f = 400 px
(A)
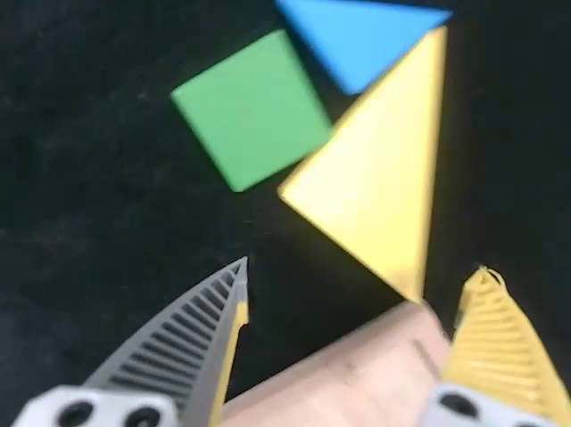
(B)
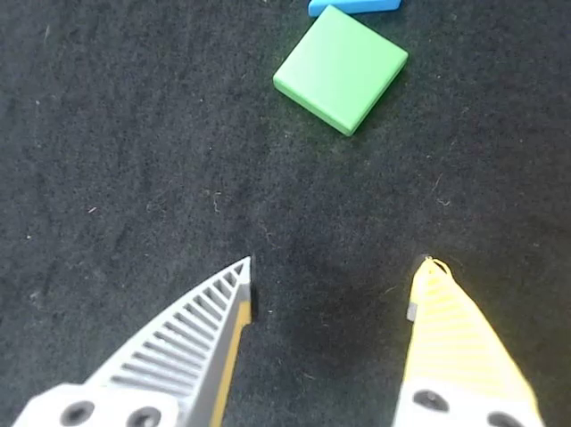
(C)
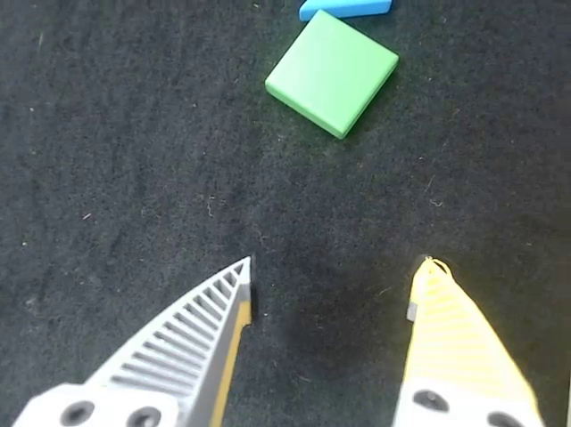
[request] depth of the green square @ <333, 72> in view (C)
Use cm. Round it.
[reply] approximately 15cm
